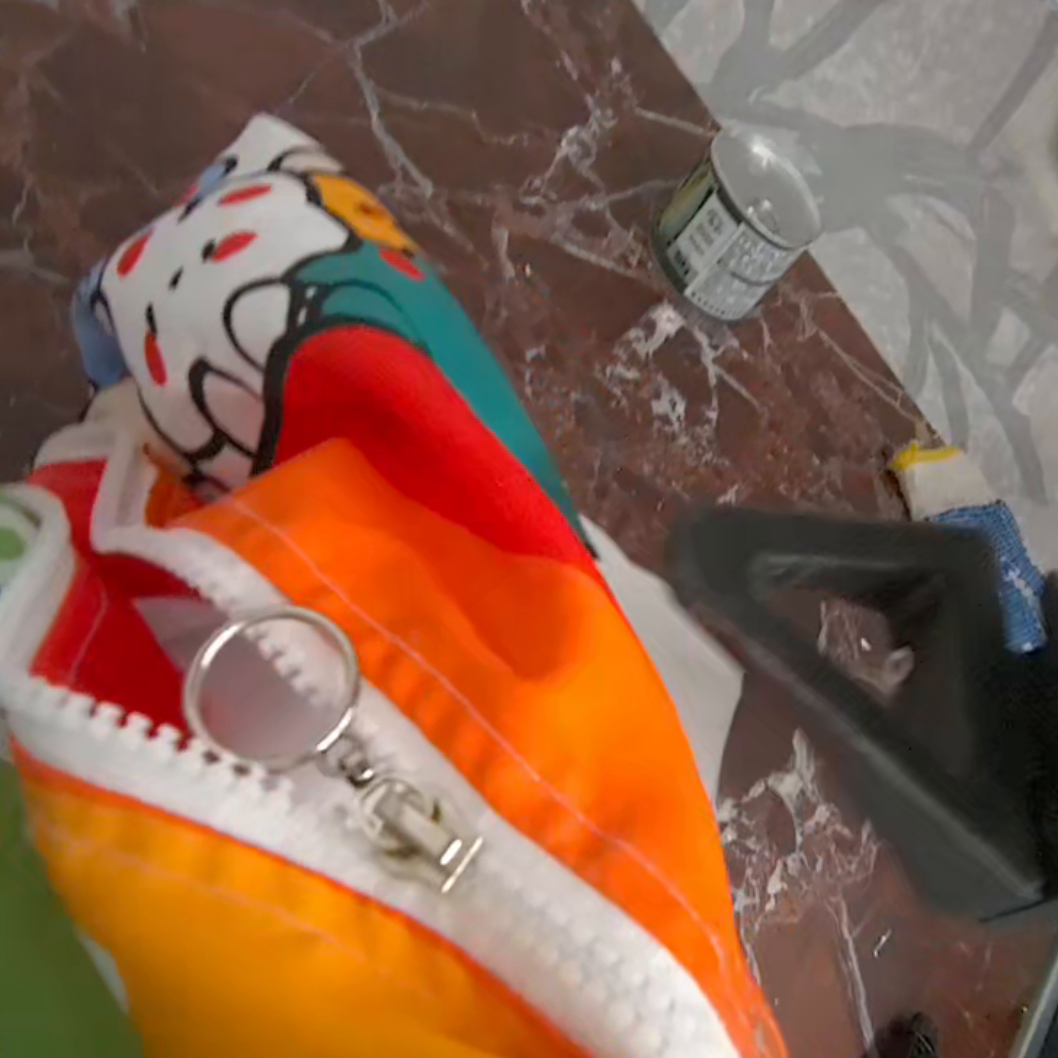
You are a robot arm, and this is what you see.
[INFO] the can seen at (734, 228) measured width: 7.0 cm
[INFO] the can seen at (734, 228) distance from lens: 51.6 cm
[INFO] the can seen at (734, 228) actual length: 9.8 cm
